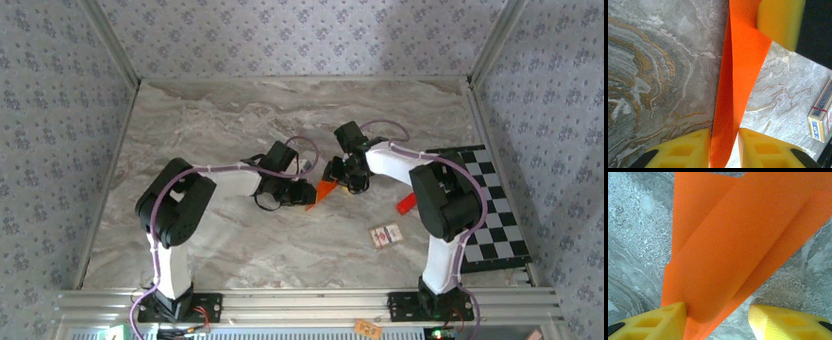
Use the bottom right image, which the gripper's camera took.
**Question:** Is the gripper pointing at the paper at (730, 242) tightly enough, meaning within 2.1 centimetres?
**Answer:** nope

